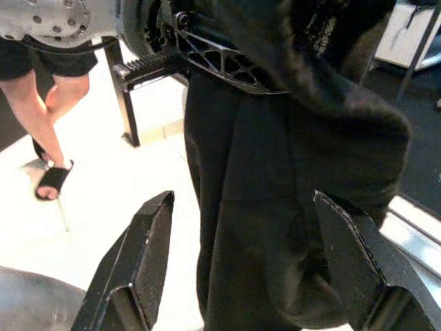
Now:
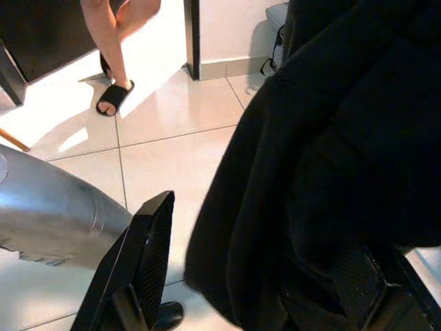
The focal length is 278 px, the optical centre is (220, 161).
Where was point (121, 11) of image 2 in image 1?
[51, 97]
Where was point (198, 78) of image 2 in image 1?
[138, 144]
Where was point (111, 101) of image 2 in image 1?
[51, 184]
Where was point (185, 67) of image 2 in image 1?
[123, 136]
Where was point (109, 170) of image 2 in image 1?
[61, 257]
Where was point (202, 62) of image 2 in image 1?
[140, 129]
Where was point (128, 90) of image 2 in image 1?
[68, 170]
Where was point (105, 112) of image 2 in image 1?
[47, 197]
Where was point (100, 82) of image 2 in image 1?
[36, 167]
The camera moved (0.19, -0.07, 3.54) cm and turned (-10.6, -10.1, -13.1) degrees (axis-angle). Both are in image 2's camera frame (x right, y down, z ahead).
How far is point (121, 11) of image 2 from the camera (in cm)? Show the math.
Same point in image 1: (51, 97)
Lens distortion: small
Corrected for the turn = (51, 97) rotated by (10.6, 10.1, 13.1) degrees = (126, 16)
Parallax in x = 126 − 121 = 5 px, too small to triangulate
Depth ≈ 97.7 cm
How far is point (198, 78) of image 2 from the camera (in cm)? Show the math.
Same point in image 1: (138, 144)
Lens distortion: small
Corrected for the turn = (138, 144) rotated by (10.6, 10.1, 13.1) degrees = (199, 80)
Parallax in y = 80 − 78 = 2 px, too small to triangulate
Depth ≈ 128.4 cm
